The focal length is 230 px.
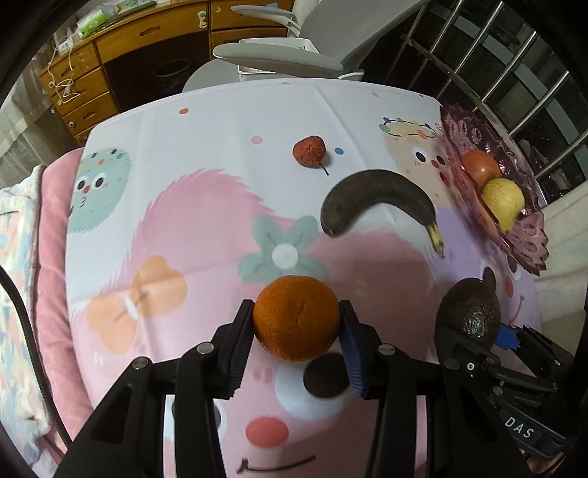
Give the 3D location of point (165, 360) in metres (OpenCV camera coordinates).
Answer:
(-0.099, 0.086, 0.140)

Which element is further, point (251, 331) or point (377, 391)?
point (251, 331)

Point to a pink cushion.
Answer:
(51, 257)

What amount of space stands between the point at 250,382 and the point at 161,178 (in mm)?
199

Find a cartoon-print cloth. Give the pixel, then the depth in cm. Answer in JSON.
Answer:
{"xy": [205, 206], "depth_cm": 18.4}

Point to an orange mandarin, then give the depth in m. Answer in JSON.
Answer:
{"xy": [296, 316], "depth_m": 0.095}

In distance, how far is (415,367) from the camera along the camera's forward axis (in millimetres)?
63

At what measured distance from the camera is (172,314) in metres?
0.15

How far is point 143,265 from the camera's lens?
160 mm

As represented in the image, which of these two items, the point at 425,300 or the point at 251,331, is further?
the point at 425,300

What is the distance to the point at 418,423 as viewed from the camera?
0.15 m

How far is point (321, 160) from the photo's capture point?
21.8 centimetres

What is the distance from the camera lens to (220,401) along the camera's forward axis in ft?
0.45

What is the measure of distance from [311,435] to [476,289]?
170 mm

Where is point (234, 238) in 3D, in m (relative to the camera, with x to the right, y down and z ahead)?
(-0.047, -0.009, 0.180)

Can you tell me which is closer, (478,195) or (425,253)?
(478,195)

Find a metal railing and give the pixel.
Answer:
(495, 84)

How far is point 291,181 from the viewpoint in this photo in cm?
20.5

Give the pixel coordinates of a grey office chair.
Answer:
(279, 54)

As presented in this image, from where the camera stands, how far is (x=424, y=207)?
7.75 inches

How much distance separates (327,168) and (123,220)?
0.21 m

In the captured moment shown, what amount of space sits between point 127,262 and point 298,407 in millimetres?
186
